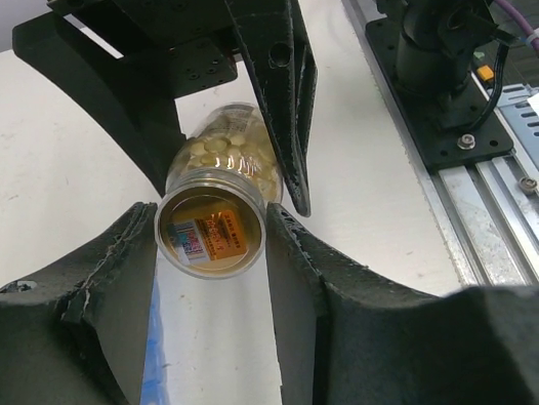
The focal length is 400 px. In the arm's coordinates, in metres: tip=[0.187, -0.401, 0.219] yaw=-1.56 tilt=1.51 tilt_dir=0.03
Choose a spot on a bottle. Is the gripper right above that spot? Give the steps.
Bottle: pixel (223, 180)
Spot straight below the gripper: (286, 338)
Gap right in the image ≈ 0.008 m (measured in the arm's xy plane; from this camera angle, the point appears left of the landing spot)
Gap up in the image ≈ 0.004 m
Image right, in the arm's axes = (cos(yaw), sin(yaw)) = (cos(-1.56), sin(-1.56)) = (0.011, -1.000)
Image up, in the arm's axes = (-sin(yaw), cos(yaw)) = (1.000, 0.011)
Move = gap right × image right + gap up × image up = 0.008 × (0.011, -1.000) + 0.004 × (1.000, 0.011) = (0.004, -0.008) m
New position = tip + move = (0.187, -0.401) + (0.004, -0.008) = (0.191, -0.409) m
Distance to move = √(0.004² + (-0.008)²) = 0.009 m
Lined up (within 0.02 m)? 0.009 < 0.02, so yes
